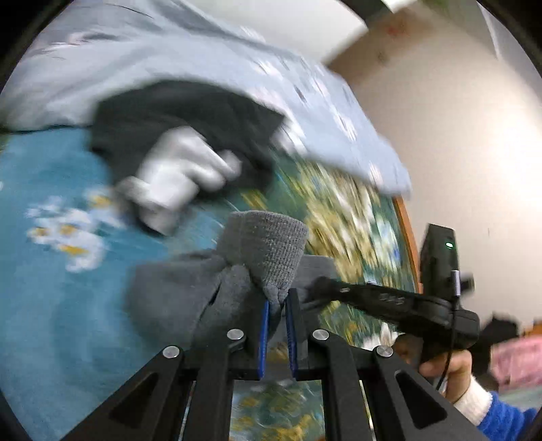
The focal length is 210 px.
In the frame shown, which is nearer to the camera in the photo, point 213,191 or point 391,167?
point 213,191

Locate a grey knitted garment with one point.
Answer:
(261, 248)

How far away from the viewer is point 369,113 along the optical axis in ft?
5.971

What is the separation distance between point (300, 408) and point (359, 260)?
397 millimetres

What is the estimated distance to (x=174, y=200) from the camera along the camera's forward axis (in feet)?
0.850

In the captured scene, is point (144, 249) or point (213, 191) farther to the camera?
point (213, 191)

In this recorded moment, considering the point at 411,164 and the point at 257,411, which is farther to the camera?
the point at 411,164

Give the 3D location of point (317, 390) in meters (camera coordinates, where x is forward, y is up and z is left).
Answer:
(0.326, -0.313, -0.089)

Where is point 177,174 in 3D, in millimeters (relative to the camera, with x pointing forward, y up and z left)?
(259, 84, 133)

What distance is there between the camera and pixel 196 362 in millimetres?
61

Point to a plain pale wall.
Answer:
[457,136]

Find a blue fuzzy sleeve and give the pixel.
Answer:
[508, 417]

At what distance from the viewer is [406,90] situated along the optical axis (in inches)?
55.68

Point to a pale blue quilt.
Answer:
(169, 54)

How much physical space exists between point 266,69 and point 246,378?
31.39 inches

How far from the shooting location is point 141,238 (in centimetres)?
26.8

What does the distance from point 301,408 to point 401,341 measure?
0.302m

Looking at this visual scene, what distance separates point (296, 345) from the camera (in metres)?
0.072

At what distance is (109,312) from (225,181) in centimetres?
27.6

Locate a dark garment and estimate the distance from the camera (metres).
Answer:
(190, 112), 0.297 metres

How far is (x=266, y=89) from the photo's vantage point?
0.483 metres

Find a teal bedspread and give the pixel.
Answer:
[51, 288]

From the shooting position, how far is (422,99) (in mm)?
1296
